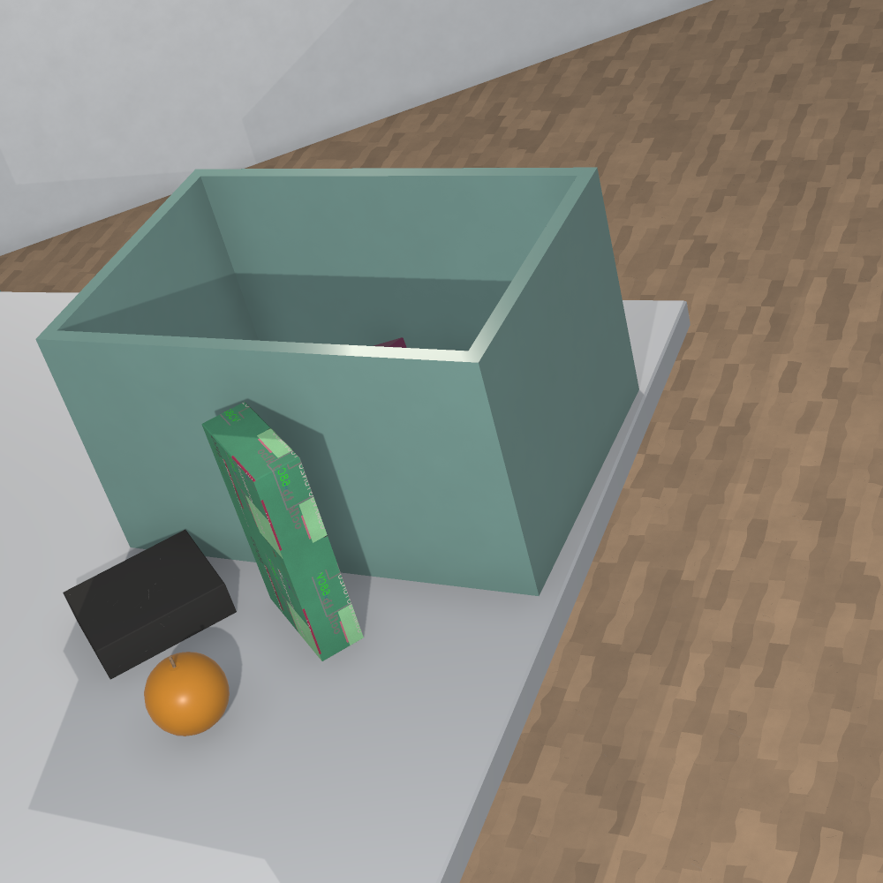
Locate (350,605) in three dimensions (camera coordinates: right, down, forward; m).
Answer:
(-0.069, 0.123, 1.214)

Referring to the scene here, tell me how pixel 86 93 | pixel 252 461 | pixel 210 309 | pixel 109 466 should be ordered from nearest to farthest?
pixel 252 461 < pixel 109 466 < pixel 210 309 < pixel 86 93

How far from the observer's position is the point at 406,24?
362.2 cm

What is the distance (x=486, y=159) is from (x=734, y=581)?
1.45 m

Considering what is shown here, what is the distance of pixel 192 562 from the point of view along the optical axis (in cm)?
130.5

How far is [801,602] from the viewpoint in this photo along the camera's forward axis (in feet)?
7.27

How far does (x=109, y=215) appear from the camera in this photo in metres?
3.64

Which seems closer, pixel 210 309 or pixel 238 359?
pixel 238 359

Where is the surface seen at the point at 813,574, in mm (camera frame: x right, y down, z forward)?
(518, 185, 2252)

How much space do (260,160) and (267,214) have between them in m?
2.31

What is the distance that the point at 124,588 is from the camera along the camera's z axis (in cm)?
129.8

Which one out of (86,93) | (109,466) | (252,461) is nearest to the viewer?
(252,461)

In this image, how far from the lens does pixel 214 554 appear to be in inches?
53.26

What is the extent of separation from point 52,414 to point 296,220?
351mm

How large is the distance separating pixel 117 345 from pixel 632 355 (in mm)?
437

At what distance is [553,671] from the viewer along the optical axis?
7.278 feet

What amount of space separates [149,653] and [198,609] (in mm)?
51

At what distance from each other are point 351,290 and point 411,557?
29.8 centimetres

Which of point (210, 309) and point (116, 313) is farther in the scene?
point (210, 309)

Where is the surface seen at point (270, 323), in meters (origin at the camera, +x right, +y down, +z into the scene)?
(-0.159, -0.110, 1.511)

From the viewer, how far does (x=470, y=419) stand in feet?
3.73

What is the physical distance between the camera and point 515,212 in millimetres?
1320

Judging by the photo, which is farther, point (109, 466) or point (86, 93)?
point (86, 93)
